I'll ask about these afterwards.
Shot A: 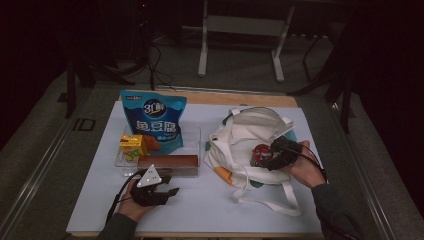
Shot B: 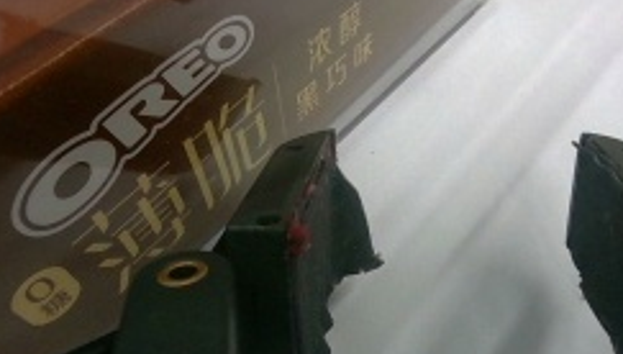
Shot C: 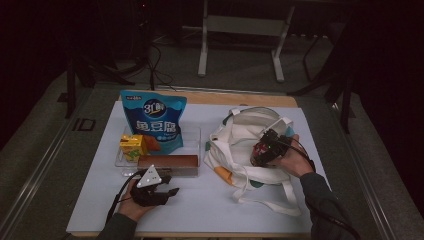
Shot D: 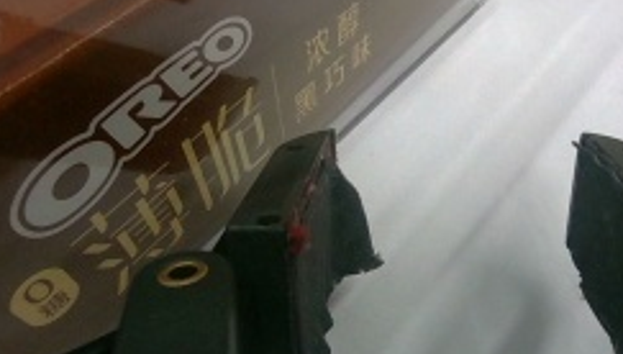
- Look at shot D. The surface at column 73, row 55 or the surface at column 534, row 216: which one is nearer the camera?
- the surface at column 73, row 55
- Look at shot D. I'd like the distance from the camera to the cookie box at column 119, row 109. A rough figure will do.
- about 79 millimetres
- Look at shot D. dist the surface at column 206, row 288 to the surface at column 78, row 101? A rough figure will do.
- about 29 millimetres
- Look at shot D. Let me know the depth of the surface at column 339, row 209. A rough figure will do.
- about 89 millimetres
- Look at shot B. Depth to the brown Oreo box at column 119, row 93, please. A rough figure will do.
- about 77 millimetres
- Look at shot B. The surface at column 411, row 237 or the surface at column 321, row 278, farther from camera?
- the surface at column 411, row 237
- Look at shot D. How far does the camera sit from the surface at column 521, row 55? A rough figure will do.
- about 147 millimetres
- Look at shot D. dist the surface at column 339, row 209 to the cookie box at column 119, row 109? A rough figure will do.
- about 35 millimetres
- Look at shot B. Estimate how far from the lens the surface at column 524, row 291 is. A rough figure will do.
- about 111 millimetres
